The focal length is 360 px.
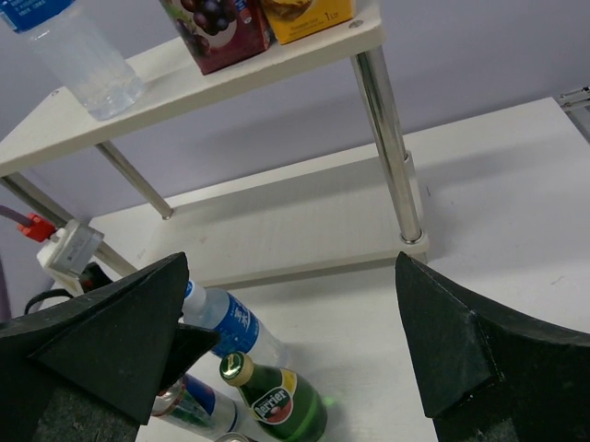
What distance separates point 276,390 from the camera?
347 millimetres

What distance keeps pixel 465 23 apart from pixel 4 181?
2.276 feet

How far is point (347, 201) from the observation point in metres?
0.57

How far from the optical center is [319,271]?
583mm

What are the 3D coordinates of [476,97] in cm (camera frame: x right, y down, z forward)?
(31.7, -22.3, 65.6)

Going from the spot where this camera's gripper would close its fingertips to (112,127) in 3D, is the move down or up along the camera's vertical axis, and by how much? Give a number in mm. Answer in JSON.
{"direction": "up", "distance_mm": 111}

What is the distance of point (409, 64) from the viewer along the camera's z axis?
62.3 centimetres

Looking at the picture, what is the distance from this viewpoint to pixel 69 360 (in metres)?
0.08

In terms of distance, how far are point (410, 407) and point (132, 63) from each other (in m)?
0.56

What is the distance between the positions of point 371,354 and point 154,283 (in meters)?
0.41

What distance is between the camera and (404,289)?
134 millimetres

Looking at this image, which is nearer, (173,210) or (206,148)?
(173,210)

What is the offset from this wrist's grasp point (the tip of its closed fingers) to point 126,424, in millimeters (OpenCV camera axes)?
(-44, 39, -48)

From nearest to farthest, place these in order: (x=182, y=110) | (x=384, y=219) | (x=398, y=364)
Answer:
(x=182, y=110), (x=398, y=364), (x=384, y=219)

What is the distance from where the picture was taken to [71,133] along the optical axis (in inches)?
15.12

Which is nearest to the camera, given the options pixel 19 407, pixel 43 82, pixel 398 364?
pixel 19 407

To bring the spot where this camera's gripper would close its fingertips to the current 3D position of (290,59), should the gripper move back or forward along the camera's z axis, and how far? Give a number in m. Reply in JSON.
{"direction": "forward", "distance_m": 0.148}

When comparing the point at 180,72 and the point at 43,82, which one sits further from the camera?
the point at 43,82

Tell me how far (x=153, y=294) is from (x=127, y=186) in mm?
864

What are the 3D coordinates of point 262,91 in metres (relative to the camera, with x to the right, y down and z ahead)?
(-0.074, -0.238, 0.673)

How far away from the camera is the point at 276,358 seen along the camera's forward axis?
1.554ft

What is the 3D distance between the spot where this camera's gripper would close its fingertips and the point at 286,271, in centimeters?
38.8

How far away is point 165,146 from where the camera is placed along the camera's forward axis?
0.79 metres

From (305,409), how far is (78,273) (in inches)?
10.12

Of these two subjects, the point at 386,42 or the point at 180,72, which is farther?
the point at 386,42

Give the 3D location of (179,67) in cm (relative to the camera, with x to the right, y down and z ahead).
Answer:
(-13.4, -16.5, 39.1)

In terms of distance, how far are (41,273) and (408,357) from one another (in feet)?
2.75
